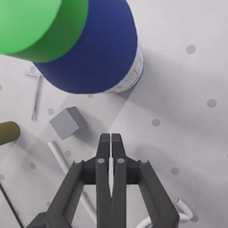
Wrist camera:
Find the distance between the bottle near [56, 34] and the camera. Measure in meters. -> Somewhere near 0.039 m.
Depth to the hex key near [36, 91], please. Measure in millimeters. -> About 188 mm.
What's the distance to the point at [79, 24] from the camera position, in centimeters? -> Looks like 4.5 cm.
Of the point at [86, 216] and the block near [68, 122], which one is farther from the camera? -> Looks like the point at [86, 216].
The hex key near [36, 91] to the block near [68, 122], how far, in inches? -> About 2.3 in.
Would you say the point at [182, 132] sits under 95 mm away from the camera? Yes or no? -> No.
